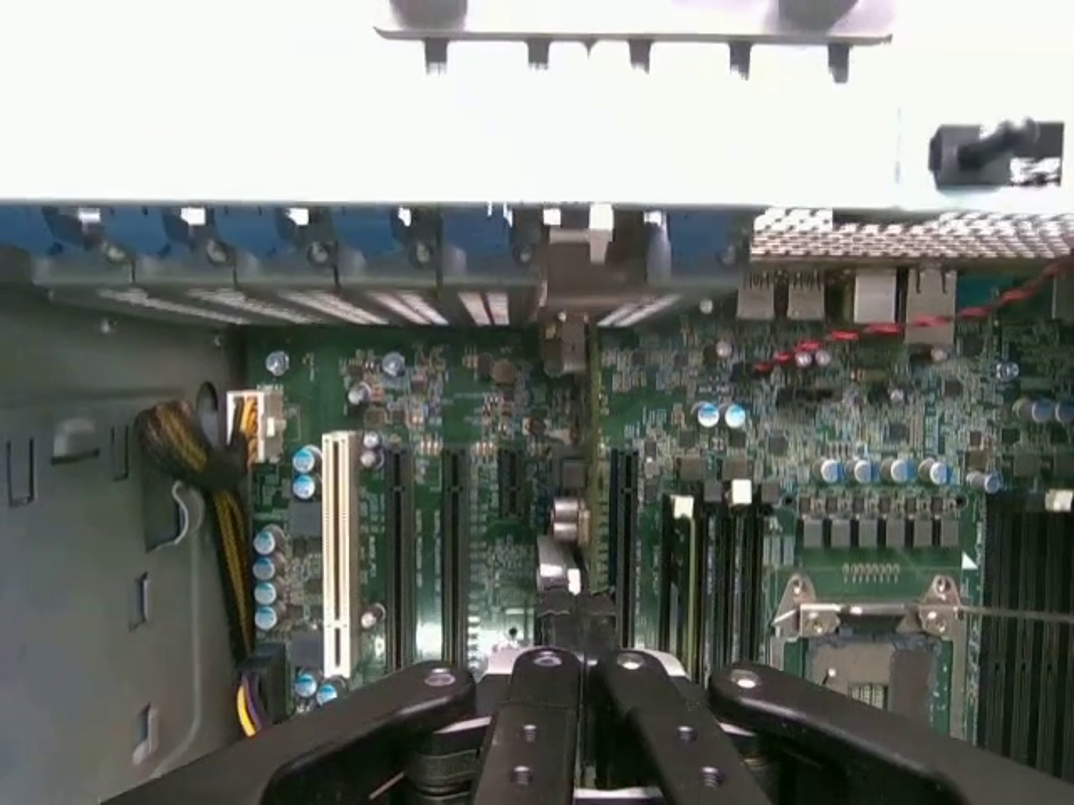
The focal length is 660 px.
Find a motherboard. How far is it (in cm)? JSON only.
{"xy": [769, 503], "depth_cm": 23.1}
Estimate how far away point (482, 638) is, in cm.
24.3
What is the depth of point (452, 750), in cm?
9.5
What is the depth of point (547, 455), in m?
0.242
